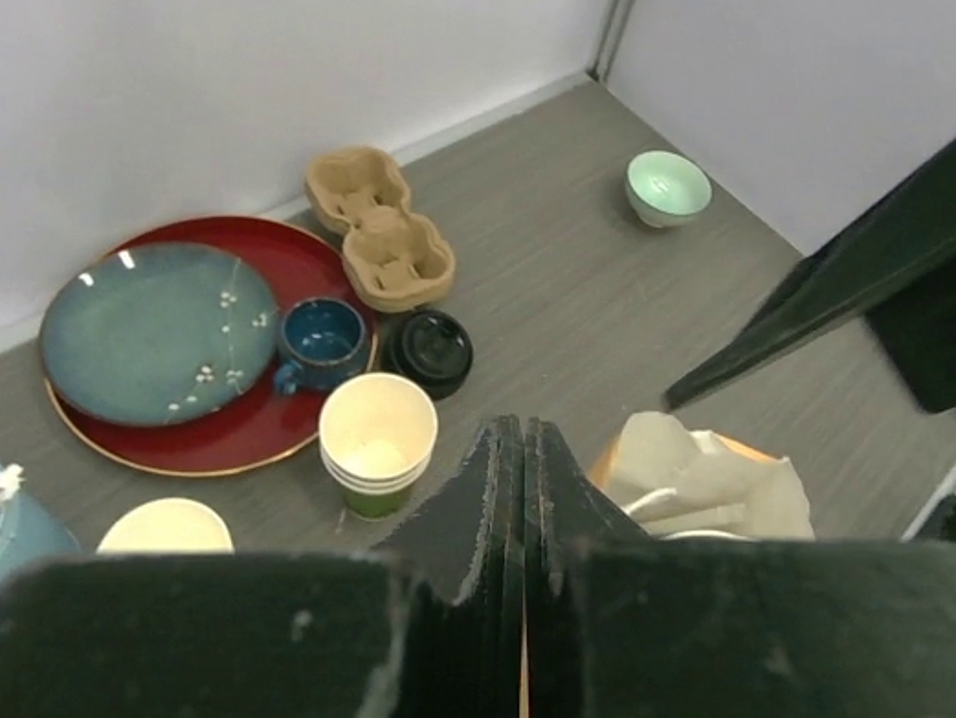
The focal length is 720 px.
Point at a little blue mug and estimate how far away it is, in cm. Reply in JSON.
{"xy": [323, 340], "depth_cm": 71.5}
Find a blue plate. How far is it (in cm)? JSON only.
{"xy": [160, 335], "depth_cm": 69.6}
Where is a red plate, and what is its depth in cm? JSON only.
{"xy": [263, 426], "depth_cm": 67.4}
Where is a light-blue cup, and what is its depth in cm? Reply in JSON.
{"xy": [26, 537], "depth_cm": 48.8}
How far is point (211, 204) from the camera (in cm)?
78.4
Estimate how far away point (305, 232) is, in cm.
78.5
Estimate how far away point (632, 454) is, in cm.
46.8
